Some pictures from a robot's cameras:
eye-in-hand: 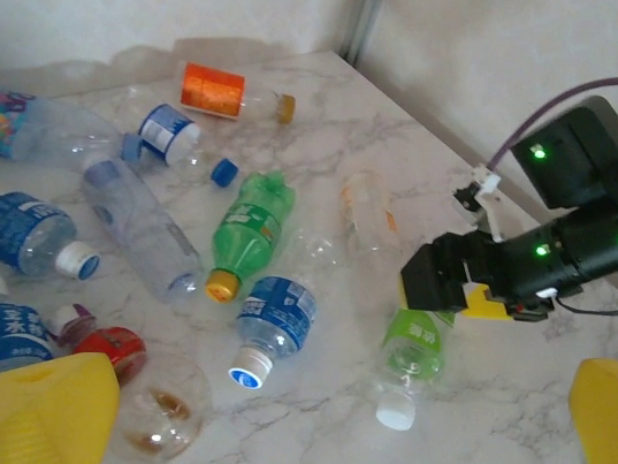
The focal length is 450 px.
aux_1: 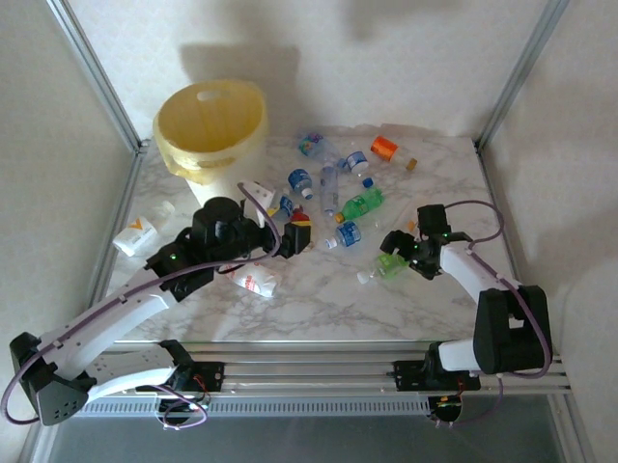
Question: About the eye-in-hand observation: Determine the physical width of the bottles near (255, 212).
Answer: From the image, the width of the bottles near (255, 212) is estimated at 0.059 m.

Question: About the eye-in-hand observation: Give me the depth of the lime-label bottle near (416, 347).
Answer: The lime-label bottle near (416, 347) is at a depth of 0.409 m.

